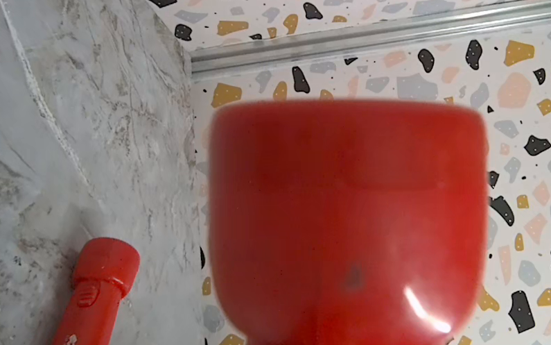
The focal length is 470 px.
Tell me: the spot at pixel x=342, y=85 or the spot at pixel x=248, y=234, which is nearer the camera?
Answer: the spot at pixel x=248, y=234
Tell me: the spot at pixel x=154, y=112 or the spot at pixel x=54, y=19, which is nearer the camera?
Answer: the spot at pixel x=54, y=19
Tell me: the spot at pixel x=509, y=189 or the spot at pixel x=131, y=69, which is nearer the camera?
Answer: the spot at pixel x=131, y=69
